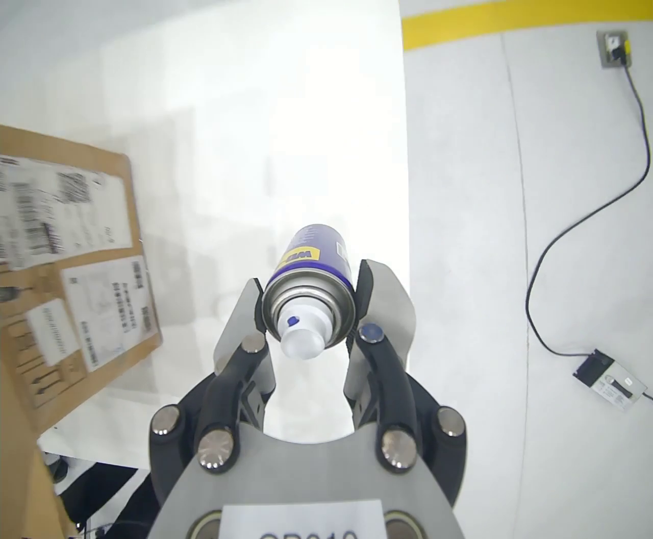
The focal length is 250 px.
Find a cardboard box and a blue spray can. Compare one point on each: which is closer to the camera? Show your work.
Cardboard box: at (78, 315), depth ≈ 21.7 cm
Blue spray can: at (309, 308), depth ≈ 8.6 cm
Compare the depths: 8.6 < 21.7
Closer to the camera: blue spray can
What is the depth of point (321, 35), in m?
0.230
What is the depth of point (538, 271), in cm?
73.7
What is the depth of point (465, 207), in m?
0.725
